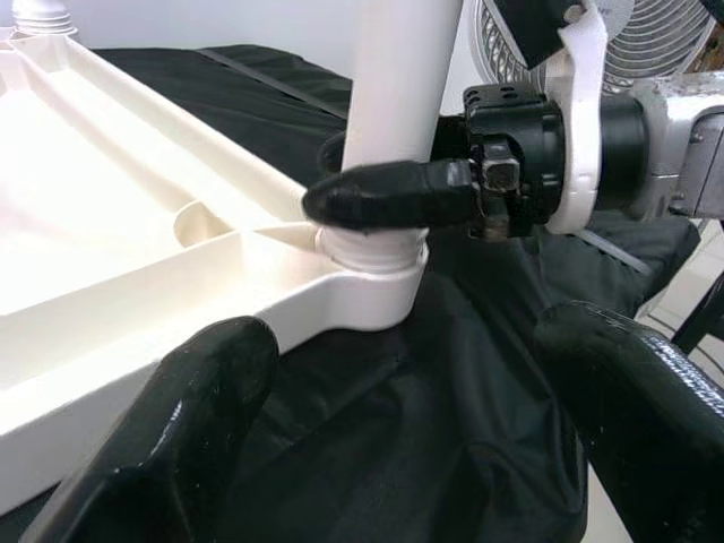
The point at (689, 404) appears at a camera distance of 6.3 cm.
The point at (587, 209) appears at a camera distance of 16.8 cm.
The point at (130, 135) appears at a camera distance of 29.0 cm.
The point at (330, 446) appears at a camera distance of 16.5 cm.
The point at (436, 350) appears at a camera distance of 20.8 cm.
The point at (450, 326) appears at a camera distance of 22.1 cm.
